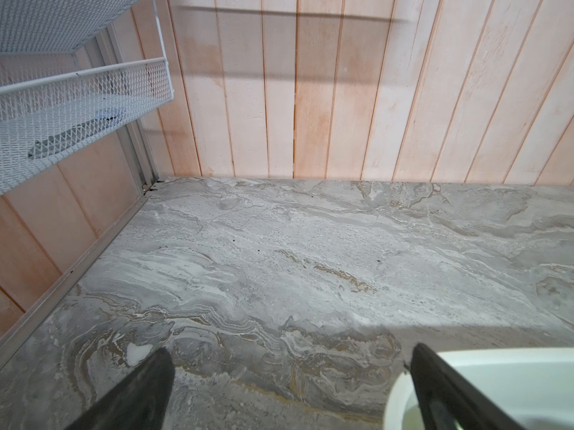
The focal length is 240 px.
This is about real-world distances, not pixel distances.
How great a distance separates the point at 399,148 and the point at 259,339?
390mm

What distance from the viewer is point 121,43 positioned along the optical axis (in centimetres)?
35.7

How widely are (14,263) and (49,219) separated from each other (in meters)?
0.06

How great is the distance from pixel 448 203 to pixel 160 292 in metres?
0.41

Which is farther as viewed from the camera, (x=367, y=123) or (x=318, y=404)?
(x=367, y=123)

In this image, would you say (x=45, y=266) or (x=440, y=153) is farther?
(x=440, y=153)

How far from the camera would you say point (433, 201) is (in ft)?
1.23

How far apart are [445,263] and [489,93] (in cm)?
30.7

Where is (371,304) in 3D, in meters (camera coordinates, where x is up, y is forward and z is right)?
(-0.083, 0.234, 0.083)

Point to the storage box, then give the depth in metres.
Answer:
[512,357], 0.132 metres

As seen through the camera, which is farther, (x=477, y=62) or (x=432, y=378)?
(x=477, y=62)

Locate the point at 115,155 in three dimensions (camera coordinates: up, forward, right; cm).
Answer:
(8.8, 39.0, -27.2)

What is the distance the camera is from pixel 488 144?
434 millimetres

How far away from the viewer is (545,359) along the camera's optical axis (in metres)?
0.13

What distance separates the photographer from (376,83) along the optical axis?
1.267 feet

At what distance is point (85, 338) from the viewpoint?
0.683ft

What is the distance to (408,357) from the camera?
0.20 m

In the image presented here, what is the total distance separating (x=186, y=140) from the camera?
0.43 meters
